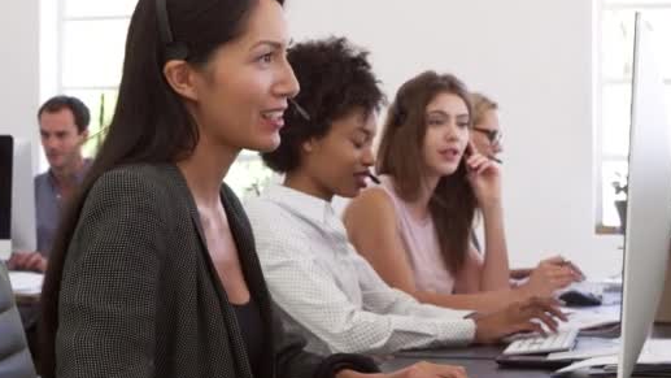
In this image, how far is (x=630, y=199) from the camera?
1.31 meters

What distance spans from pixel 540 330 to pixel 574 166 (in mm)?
3272

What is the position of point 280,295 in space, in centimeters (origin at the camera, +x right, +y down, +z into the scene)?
(-10, 19, 215)

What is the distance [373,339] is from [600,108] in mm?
3747

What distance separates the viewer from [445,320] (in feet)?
7.45

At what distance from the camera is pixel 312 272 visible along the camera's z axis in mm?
2174

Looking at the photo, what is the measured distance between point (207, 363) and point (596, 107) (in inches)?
175

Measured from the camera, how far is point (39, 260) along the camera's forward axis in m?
4.42

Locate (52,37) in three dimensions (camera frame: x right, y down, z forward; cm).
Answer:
(-150, -80, 650)

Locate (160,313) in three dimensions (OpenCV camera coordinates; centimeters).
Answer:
(-20, 14, 139)

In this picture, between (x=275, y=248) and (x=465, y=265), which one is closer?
(x=275, y=248)

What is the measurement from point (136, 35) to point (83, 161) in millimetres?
4000

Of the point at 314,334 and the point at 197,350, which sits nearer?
the point at 197,350

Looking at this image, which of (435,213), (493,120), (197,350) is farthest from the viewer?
(493,120)

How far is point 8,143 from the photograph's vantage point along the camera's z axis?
433 cm

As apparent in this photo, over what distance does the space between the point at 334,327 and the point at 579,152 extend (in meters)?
3.56

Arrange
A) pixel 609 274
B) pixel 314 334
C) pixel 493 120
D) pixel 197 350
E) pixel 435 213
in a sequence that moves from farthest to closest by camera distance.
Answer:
pixel 609 274 > pixel 493 120 > pixel 435 213 > pixel 314 334 > pixel 197 350

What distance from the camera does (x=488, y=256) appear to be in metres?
3.61

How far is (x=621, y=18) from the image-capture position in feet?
18.7

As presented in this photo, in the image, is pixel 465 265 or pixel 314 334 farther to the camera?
pixel 465 265

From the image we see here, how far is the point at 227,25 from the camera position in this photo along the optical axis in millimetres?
1539

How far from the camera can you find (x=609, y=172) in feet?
18.5

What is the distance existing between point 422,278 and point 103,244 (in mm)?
2089
